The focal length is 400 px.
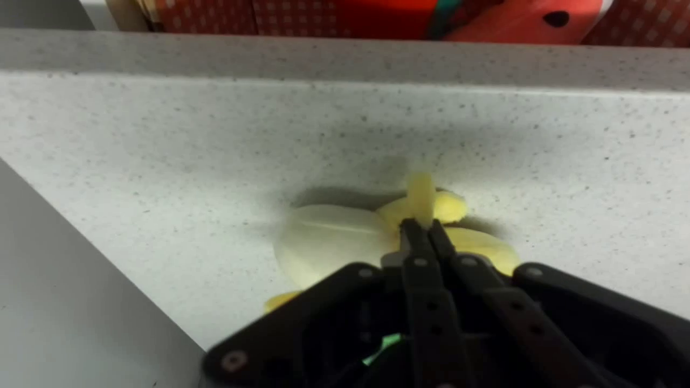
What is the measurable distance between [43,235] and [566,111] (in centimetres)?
36.7

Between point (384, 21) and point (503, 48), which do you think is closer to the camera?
point (503, 48)

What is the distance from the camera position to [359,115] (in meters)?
0.155

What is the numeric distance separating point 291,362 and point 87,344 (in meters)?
0.381

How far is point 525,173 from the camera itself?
0.179 meters

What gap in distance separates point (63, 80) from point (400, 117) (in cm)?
12.9

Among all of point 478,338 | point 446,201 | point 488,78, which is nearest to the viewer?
point 478,338

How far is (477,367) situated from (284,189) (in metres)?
0.133

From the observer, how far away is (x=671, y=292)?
27.2cm

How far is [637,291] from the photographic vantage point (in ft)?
0.899

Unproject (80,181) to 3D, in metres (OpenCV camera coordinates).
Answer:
(-0.134, -0.007, 0.200)

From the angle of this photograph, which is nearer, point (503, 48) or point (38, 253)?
point (503, 48)

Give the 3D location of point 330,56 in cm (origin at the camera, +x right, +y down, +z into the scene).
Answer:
(-0.6, -5.3, 15.3)

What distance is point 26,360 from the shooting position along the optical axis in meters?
0.307

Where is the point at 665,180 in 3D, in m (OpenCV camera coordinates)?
(0.144, -0.006, 0.178)

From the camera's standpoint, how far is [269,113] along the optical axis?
15.7cm

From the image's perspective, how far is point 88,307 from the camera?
369 mm

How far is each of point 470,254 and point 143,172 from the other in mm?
155

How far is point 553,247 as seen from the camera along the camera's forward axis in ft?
0.758

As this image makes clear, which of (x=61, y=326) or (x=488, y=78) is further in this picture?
(x=61, y=326)

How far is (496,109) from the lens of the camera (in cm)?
14.9

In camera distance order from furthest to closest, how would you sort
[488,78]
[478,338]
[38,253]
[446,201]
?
[38,253], [446,201], [488,78], [478,338]

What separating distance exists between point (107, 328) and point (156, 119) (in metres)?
0.329
